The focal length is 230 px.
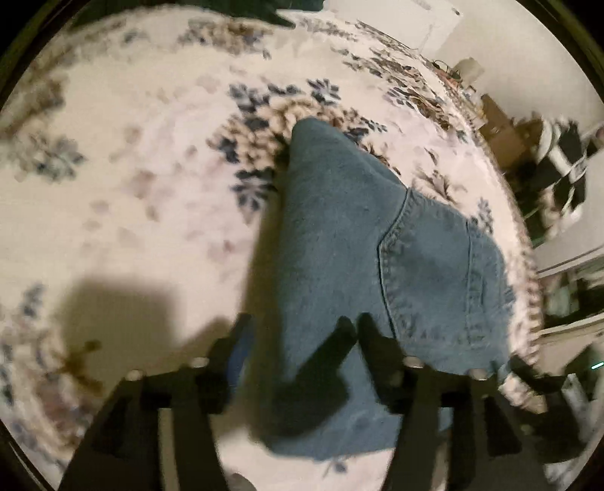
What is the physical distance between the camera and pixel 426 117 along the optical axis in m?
0.386

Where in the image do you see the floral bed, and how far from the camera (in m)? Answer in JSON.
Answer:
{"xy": [151, 170], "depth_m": 0.149}

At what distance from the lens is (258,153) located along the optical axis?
0.628 feet

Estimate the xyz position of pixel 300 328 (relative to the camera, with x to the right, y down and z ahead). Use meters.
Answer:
(-0.004, 0.037, 0.111)

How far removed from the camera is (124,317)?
113mm

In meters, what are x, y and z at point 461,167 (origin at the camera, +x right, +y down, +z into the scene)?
(0.306, -0.175, 0.362)

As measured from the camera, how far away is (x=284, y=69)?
0.259 metres

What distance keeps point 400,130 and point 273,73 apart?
0.213 metres

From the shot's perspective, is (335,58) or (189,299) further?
(335,58)

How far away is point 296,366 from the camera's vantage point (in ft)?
0.348

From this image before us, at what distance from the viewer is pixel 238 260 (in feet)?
0.520

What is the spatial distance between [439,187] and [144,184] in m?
0.361

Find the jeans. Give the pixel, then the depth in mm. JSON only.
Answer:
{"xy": [370, 264], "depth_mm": 142}

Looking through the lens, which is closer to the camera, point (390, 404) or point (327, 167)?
point (390, 404)

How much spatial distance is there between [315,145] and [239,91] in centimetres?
15.4

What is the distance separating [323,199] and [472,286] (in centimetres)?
17.6

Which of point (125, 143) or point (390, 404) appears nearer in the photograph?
point (390, 404)

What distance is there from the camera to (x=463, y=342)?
0.539ft

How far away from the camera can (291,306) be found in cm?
11.4
